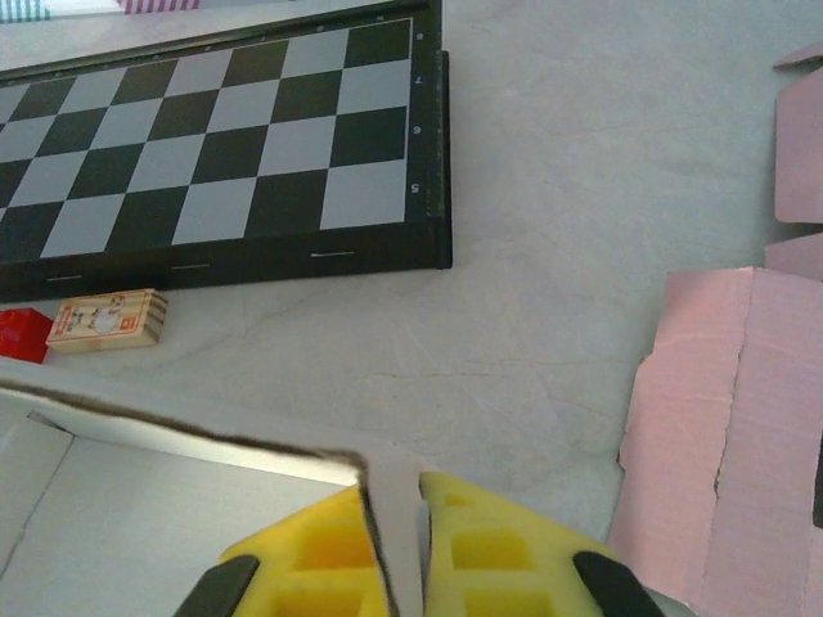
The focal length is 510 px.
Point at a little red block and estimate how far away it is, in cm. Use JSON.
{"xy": [23, 328], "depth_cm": 27.6}
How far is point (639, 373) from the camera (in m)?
0.21
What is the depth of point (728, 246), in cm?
24.0
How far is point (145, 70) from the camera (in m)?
0.34
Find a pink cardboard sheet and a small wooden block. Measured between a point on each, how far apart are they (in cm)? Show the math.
Pink cardboard sheet: pixel (713, 527), depth ≈ 17.3 cm
Small wooden block: pixel (109, 320), depth ≈ 27.2 cm
Gap in the image plane ≈ 27.6 cm
Depth gap = 27.2 − 17.3 = 9.9 cm
Straight-line distance = √(gap in the image plane² + depth gap²) = √(27.6² + 9.9²) = 29.3 cm
